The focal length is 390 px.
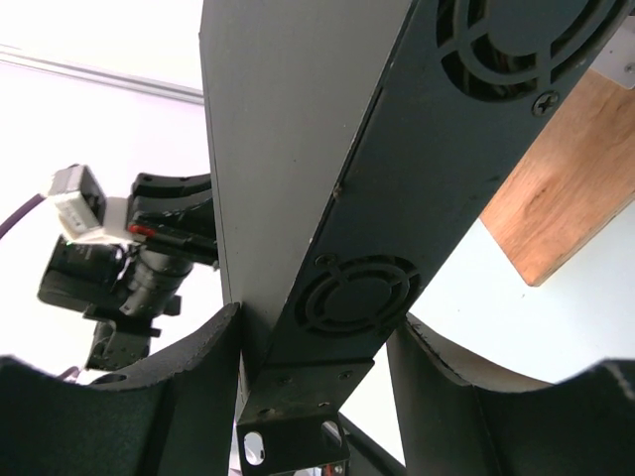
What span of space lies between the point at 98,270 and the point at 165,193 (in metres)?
0.10

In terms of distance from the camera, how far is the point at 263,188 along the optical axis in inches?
5.06

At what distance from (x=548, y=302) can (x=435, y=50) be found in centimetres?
36.5

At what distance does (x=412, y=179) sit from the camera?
0.08 metres

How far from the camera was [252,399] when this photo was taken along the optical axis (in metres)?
0.13

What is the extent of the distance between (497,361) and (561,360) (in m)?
0.07

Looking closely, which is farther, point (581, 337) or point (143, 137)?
point (143, 137)

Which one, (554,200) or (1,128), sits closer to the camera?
(554,200)

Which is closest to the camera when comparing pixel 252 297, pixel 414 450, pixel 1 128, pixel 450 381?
pixel 450 381

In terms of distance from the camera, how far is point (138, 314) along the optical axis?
400 millimetres

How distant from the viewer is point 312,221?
87mm

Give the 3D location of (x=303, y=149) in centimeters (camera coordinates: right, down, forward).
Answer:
(-0.5, -2.3, 9.6)

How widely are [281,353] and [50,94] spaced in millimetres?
1005

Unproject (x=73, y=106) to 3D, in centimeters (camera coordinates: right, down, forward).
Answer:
(-56.1, -30.2, 86.6)

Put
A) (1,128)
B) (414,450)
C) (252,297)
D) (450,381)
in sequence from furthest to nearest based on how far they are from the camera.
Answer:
1. (1,128)
2. (252,297)
3. (414,450)
4. (450,381)

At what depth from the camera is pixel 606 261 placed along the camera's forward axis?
315 mm

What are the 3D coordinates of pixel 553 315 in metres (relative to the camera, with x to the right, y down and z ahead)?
(0.212, 0.069, 0.354)

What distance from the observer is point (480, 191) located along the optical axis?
8.9cm

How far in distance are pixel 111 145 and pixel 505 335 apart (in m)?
0.90

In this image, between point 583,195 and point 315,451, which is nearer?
point 315,451

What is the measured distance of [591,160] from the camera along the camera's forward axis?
0.32 meters

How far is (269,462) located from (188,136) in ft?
3.11

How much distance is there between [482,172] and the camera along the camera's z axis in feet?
0.28
